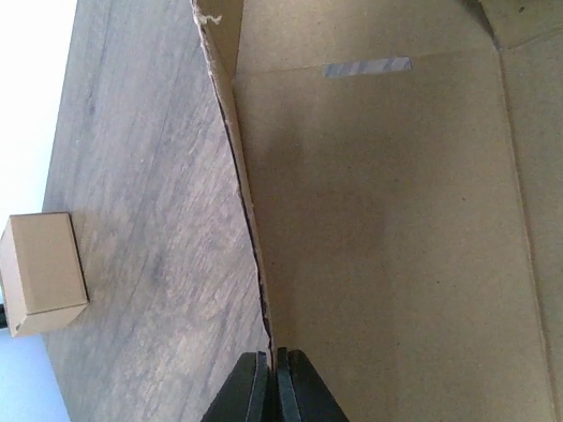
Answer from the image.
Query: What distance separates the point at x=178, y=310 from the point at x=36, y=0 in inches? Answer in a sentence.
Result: I'd say 14.4 in.
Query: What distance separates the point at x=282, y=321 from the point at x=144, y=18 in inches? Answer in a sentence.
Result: I'd say 11.7 in.
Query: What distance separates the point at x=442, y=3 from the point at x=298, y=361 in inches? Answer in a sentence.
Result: I'd say 5.0 in.
